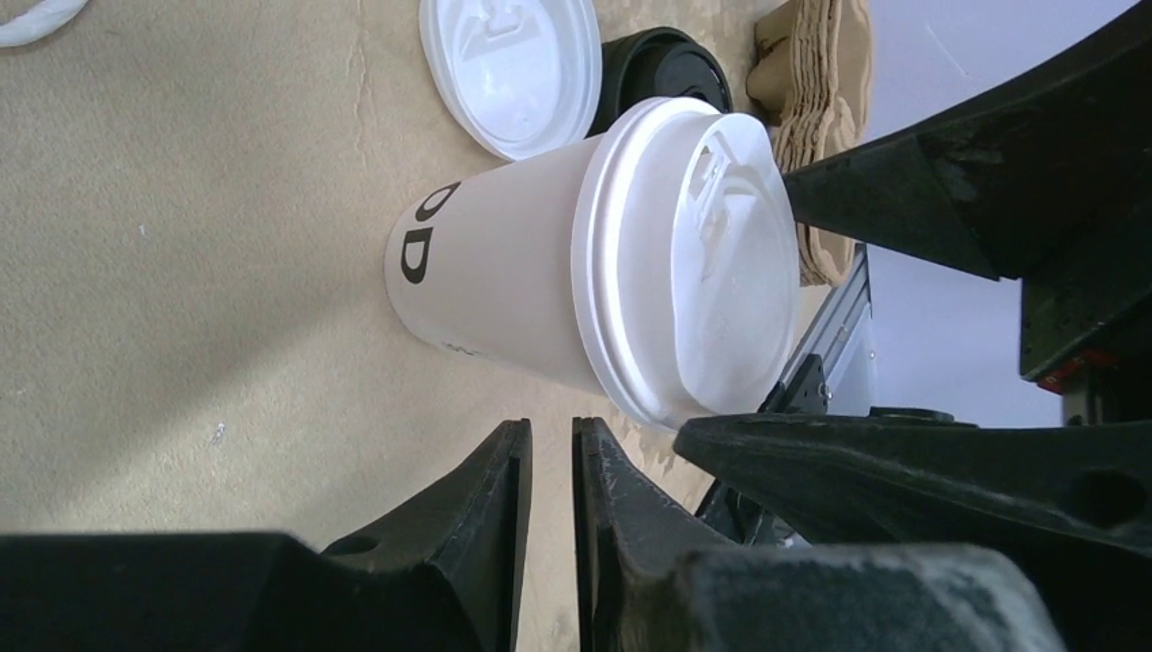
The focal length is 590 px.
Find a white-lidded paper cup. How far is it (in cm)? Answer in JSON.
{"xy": [594, 268], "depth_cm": 12.9}
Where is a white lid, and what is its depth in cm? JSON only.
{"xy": [510, 48], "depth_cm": 23.9}
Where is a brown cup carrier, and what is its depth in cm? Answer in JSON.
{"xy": [810, 78], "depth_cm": 37.7}
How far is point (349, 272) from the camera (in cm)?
19.8
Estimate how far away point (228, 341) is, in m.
0.169
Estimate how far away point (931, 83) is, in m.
0.552
